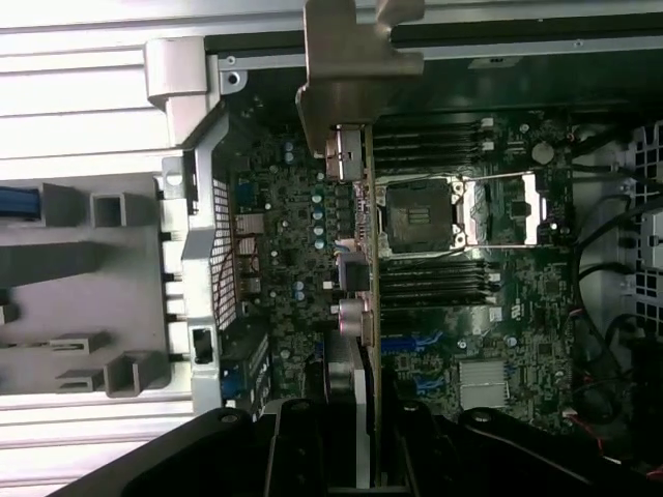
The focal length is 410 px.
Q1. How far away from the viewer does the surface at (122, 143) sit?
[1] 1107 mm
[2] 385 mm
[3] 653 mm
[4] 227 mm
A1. 2

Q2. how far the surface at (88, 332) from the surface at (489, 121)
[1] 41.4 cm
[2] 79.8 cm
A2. 1

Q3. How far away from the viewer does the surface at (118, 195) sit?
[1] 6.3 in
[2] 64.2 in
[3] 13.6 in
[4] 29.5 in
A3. 3

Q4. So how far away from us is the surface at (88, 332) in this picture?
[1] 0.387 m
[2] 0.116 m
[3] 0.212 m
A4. 1

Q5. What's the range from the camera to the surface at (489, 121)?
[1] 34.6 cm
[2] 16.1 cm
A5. 1

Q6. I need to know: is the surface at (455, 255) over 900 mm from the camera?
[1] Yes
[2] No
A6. 2

